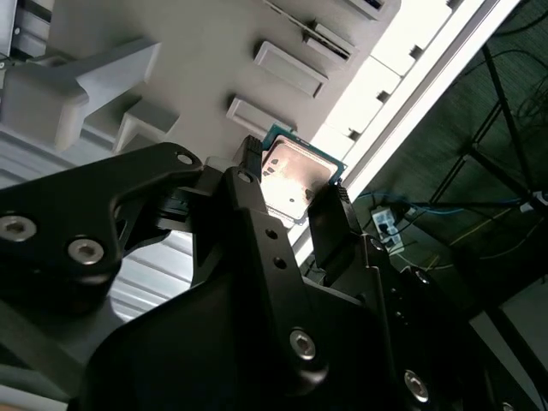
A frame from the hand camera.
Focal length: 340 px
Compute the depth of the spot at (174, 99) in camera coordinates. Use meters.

0.277 m

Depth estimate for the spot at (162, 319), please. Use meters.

0.063 m

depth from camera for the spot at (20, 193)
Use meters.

0.067 m

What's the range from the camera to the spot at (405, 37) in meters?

0.260 m

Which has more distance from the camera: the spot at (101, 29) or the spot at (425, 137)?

The spot at (425, 137)

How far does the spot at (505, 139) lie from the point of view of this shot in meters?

1.162 m

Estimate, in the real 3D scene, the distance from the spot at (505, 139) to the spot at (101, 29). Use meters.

1.309 m

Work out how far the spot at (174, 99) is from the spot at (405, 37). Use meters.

0.189 m

